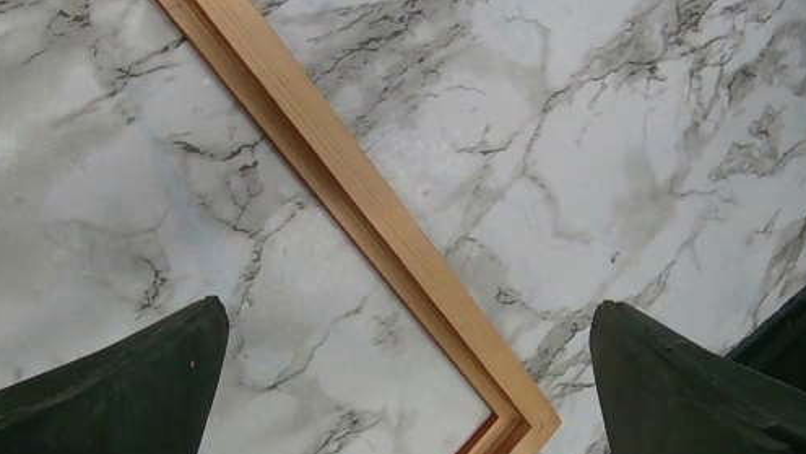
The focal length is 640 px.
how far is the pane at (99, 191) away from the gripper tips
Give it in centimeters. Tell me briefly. My estimate: 12.4 centimetres.
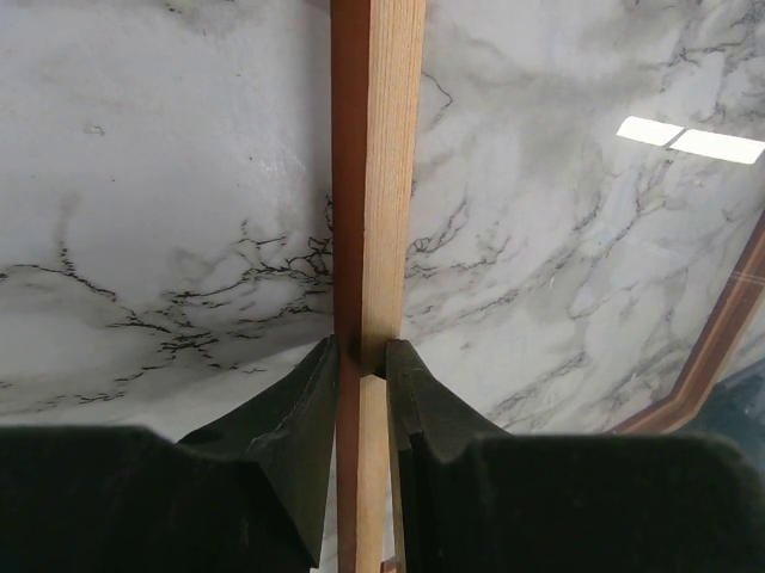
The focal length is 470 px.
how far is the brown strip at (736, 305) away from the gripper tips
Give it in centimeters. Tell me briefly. My estimate: 35.0 centimetres.
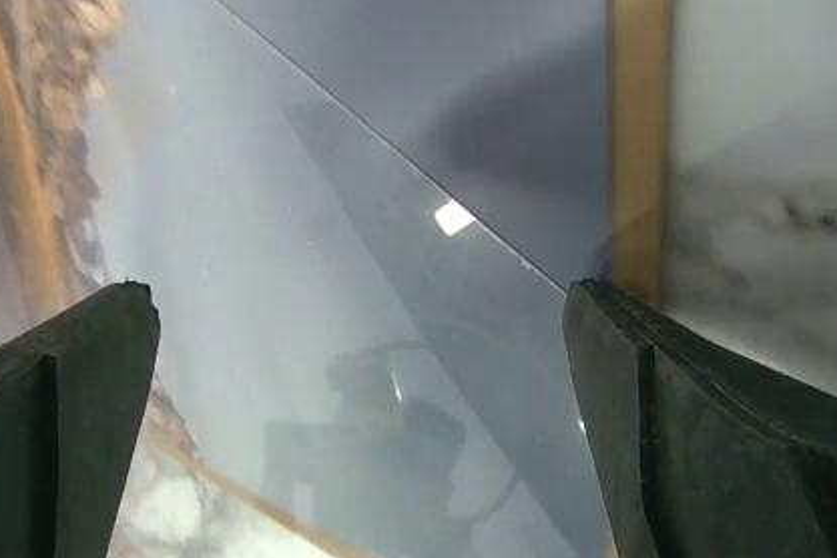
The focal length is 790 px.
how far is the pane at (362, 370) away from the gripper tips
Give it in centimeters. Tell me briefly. My estimate: 6.8 centimetres.
